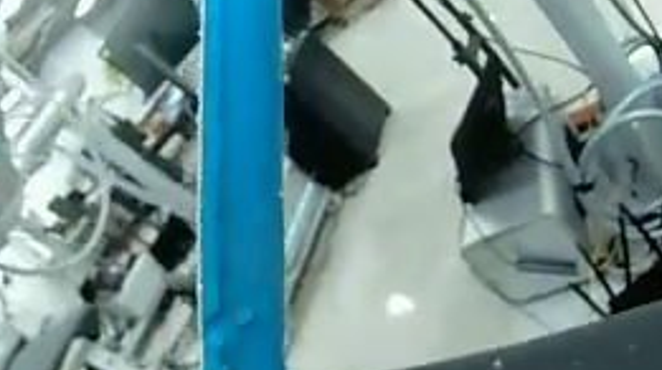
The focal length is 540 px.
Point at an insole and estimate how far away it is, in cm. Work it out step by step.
Pixel: (244, 272)
Endpoints: (201, 313), (282, 312)
Size in the image = √((282 - 201)² + (313 - 312)²) = 81 px
Physical size ≈ 1.2 cm
Distance from the camera = focal length · physical size / size in the image = 540 · 1.2 / 81 = 8.0 cm
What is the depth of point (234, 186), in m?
0.072
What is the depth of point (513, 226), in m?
0.875
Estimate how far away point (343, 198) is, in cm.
223.1
